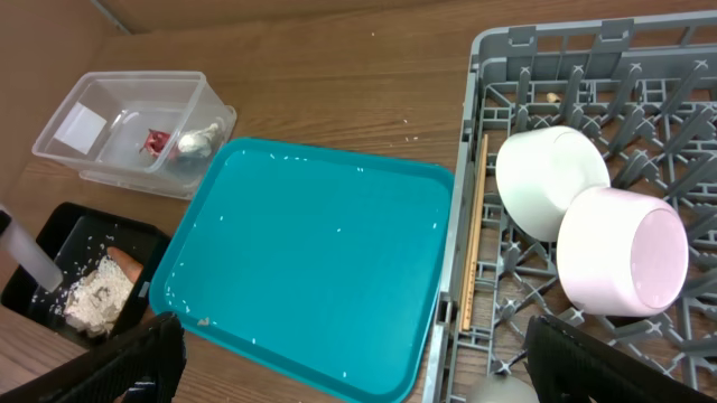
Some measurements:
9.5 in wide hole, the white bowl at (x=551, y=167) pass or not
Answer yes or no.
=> yes
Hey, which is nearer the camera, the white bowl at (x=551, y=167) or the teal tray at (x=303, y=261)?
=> the white bowl
